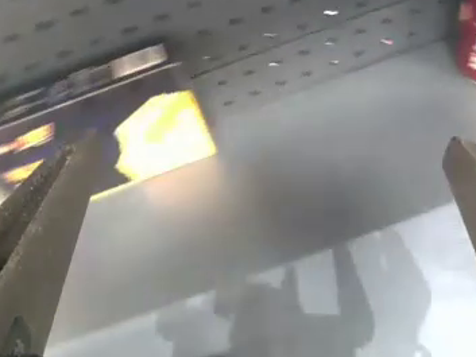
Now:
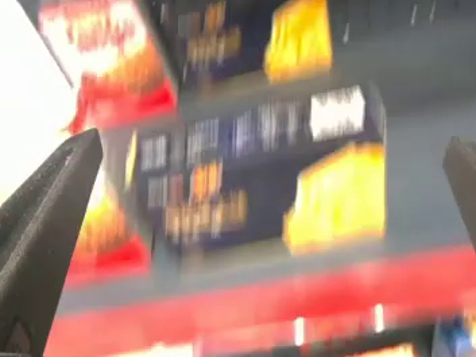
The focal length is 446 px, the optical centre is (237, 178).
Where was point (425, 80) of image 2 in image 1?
[327, 186]
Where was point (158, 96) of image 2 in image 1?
out of view
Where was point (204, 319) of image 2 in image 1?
out of view
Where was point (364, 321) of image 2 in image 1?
out of view
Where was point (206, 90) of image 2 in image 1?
hidden
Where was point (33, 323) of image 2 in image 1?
on the gripper
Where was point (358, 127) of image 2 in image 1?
out of view
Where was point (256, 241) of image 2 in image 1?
out of view
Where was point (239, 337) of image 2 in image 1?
out of view
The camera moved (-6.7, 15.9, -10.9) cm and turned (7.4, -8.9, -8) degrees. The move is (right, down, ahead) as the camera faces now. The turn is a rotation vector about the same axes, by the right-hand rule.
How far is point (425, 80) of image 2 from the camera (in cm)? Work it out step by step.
Same point in image 1: (327, 186)
Lens distortion: small
Without the rotation = (327, 186) rotated by (-7.4, 8.9, 8) degrees = (397, 264)
Disparity in y = 264 - 80 = 184 px
Pixels from centre = 264 - 178 = 86 px
Depth = (focal length * move down - pixels from centre * move ahead) / disparity = (446 * 15.9 - 86 * (-10.9)) / 184 = (7091.4 - (-937.4)) / 184 = 8028.8 / 184 = 43.6 cm
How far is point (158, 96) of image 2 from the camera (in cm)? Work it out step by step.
Same point in image 1: out of view, so can't triangulate
Estimated depth ~ 48.5 cm
